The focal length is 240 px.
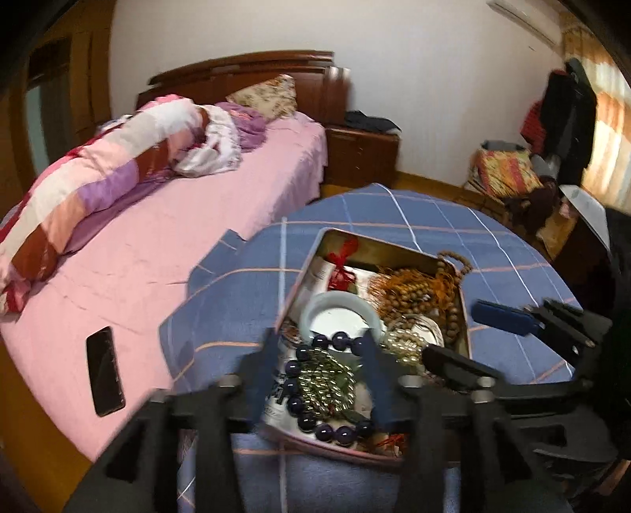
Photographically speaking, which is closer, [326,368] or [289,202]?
[326,368]

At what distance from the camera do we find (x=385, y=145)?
1467 millimetres

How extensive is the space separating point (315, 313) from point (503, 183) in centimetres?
150.3

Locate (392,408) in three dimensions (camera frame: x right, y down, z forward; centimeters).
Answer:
(2.4, 4.3, 6.7)

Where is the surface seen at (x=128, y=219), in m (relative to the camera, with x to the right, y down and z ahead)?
(-0.576, -0.161, 0.559)

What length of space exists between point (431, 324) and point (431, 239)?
162 mm

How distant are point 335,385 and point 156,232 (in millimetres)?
597

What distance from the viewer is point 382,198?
38.5 cm

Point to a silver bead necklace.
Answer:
(323, 379)

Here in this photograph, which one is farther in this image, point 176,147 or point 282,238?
point 176,147

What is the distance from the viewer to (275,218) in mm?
706

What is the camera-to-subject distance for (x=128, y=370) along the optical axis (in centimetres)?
27.5

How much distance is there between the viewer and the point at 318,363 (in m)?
0.161

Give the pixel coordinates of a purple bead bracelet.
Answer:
(339,339)

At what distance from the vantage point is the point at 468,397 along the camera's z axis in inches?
2.55

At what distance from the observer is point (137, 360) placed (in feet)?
0.956

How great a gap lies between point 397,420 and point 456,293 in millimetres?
177

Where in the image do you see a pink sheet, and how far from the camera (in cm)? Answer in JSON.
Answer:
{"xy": [177, 245], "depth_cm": 49.6}

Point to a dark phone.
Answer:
[104, 371]

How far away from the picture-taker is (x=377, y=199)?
38.1 cm

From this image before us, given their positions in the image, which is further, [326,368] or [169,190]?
[169,190]
